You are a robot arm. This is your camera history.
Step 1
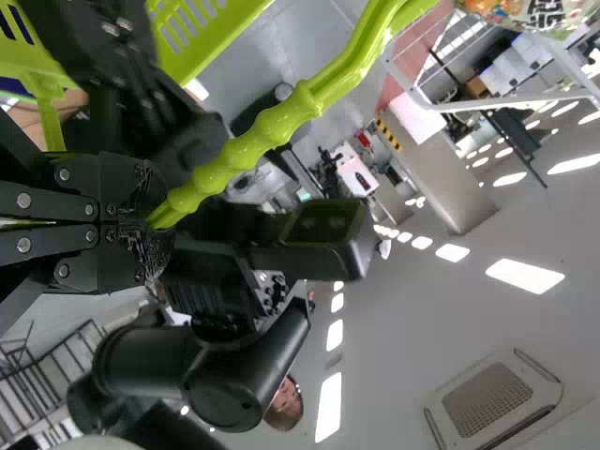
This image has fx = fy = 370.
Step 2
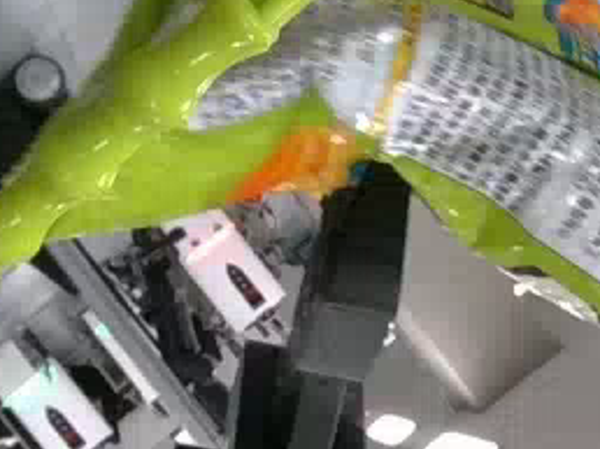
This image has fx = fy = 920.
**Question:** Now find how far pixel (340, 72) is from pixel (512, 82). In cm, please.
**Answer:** It's about 3.7 cm.

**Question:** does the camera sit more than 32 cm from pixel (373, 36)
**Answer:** no

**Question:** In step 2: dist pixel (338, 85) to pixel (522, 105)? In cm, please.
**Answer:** Approximately 3.9 cm.

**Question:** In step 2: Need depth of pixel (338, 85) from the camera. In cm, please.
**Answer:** Around 18.5 cm.

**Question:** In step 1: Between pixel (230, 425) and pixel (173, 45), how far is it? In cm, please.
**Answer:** About 38.7 cm.

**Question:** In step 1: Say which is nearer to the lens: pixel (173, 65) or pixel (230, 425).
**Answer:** The nearer one is pixel (230, 425).

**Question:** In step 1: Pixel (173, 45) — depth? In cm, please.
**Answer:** Approximately 40.5 cm.

